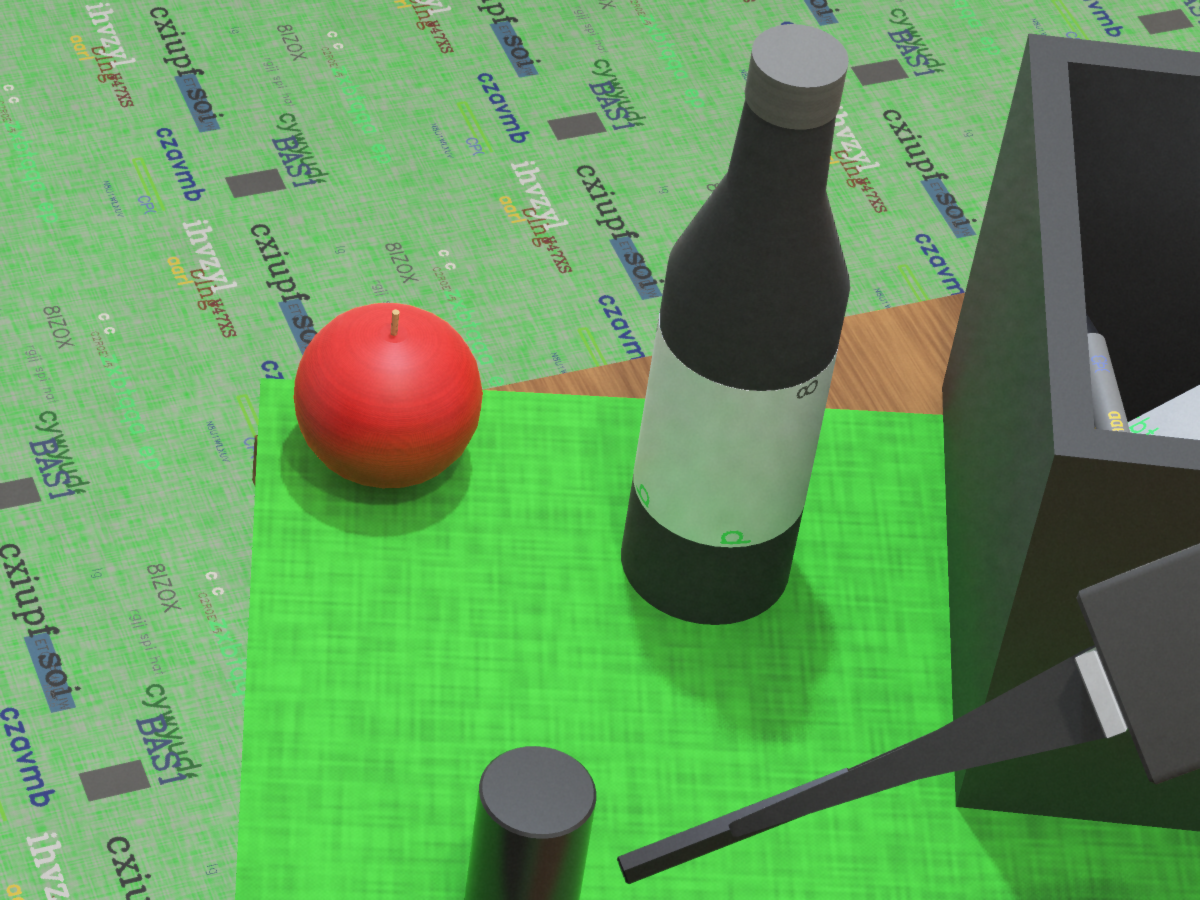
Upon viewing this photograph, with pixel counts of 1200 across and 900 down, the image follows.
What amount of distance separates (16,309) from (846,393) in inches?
54.67

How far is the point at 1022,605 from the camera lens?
115.1 centimetres

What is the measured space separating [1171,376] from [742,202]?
0.825ft

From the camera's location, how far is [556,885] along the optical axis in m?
1.14

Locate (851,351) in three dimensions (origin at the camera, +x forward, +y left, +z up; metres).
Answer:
(1.375, -0.094, 0.037)

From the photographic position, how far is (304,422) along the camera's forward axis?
1.27 m

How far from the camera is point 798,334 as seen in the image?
3.846 feet

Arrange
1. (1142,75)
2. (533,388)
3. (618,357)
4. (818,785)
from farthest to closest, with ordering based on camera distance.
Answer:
(618,357), (533,388), (1142,75), (818,785)

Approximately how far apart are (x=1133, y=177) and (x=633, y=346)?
1.43 metres

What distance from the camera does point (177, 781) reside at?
7.752ft

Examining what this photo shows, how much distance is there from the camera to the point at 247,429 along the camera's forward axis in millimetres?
2588

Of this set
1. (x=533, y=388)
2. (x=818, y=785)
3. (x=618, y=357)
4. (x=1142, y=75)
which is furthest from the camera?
(x=618, y=357)

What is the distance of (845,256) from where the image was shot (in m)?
2.78

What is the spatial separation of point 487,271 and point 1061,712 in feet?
5.93

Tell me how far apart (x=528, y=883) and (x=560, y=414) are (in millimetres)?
248

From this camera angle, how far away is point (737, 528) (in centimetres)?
123.4

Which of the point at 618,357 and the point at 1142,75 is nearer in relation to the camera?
the point at 1142,75

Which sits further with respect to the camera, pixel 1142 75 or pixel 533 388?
pixel 533 388

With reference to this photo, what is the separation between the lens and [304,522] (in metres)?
1.28

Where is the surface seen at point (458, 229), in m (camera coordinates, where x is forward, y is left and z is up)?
(2.756, 0.106, 0.166)

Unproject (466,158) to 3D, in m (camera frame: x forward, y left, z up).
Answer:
(2.813, 0.102, 0.224)

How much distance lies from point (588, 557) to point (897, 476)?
4.86 inches
